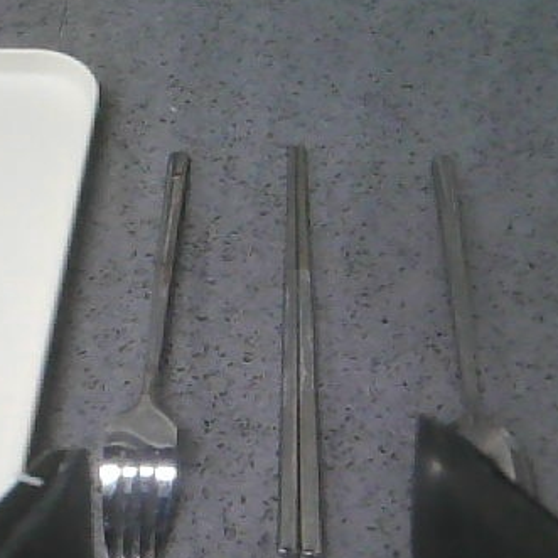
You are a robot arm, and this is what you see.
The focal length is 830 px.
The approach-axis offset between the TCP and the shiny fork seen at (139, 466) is 14.0 cm.
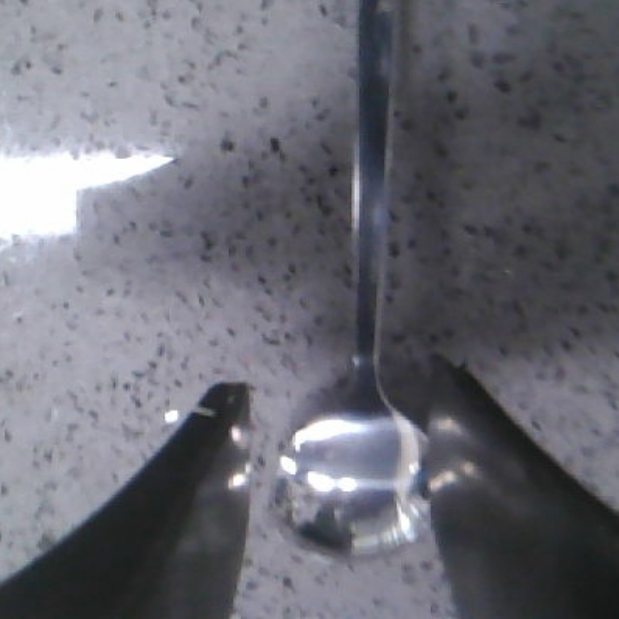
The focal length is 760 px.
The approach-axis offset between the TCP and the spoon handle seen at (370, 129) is 4.4 cm.
